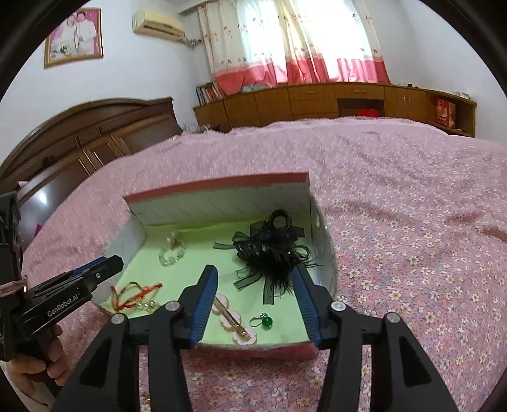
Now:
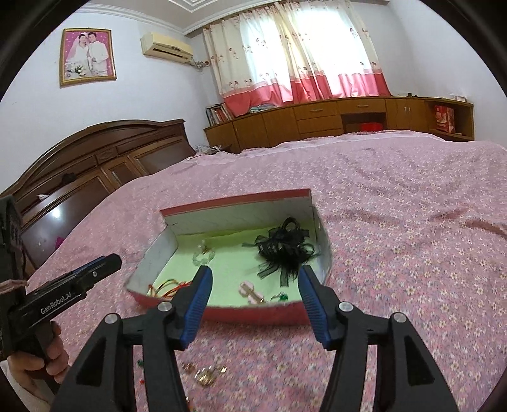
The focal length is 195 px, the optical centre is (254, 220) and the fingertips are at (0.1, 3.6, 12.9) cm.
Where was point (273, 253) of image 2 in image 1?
[256, 256]
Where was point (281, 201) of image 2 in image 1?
[269, 187]
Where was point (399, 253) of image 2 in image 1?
[416, 264]
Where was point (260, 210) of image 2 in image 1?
[242, 197]
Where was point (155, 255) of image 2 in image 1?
[119, 249]
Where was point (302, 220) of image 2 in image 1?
[295, 214]
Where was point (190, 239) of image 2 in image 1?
[159, 231]
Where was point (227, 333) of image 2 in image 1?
[193, 362]
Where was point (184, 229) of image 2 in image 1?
[152, 218]
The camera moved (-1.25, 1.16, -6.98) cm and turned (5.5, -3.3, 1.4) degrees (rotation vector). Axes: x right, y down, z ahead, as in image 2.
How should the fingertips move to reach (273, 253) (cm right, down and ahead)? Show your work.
Match in image 1: (256, 256)
Lens distortion: small
Without the rotation = (256, 256) rotated by (-5.5, 3.3, -1.4) degrees = (269, 276)
Parallax in y = 276 - 253 = 23 px
Pixels from centre = 276 - 220 = 56 px
Depth = (focal length × move down - pixels from centre × move ahead) / parallax = (195 × 1.16 - 56 × (-6.98)) / 23 = (226.2 - (-390.88)) / 23 = 617.08 / 23 = 26.8 cm
Right of the camera ≈ 2.8 cm
Down from the camera ≈ 4.6 cm
From the fingertips = (right, down, depth) - fingertips = (2.8, 4.6, 26.8) - (0.1, 3.6, 12.9) = (2.7, 1.0, 13.9) cm
If I closed now, would that point be between the fingertips? no
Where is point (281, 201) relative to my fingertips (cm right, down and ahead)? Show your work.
Match in image 1: (269, 187)
Lens distortion: small
Without the rotation = (269, 187) rotated by (-5.5, 3.3, -1.4) degrees = (280, 205)
Parallax in y = 205 - 201 = 4 px, too small to triangulate
Depth by eye ≈ 27.8 cm
Right of the camera = (x - centre x) × depth / focal length = (281 - 254) × 27.8 / 195 = 3.8 cm
Down from the camera = (y - centre y) × depth / focal length = (201 - 220) × 27.8 / 195 = -2.7 cm
From the fingertips = (right, down, depth) - fingertips = (3.8, -2.7, 27.8) - (0.1, 3.6, 12.9) = (3.7, -6.3, 14.9) cm
If I closed now, would that point be between the fingertips? no
